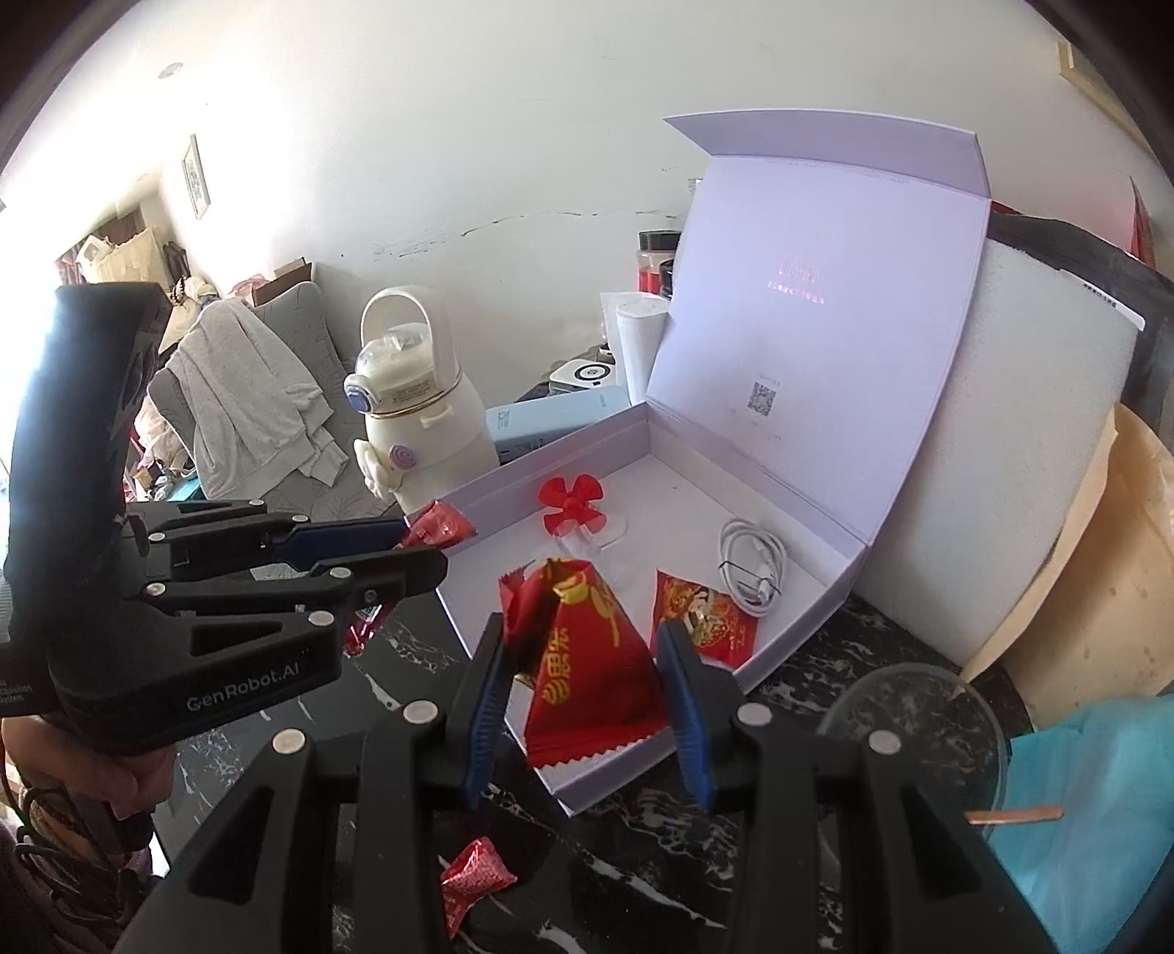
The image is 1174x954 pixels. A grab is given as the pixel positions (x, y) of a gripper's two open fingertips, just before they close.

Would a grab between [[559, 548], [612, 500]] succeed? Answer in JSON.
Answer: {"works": true}

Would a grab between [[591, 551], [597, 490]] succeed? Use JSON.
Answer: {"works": true}

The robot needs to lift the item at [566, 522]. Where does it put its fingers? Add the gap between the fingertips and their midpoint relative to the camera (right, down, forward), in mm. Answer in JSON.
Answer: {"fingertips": [[533, 525], [616, 517]], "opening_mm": 64, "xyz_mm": [-8, 10, 346]}

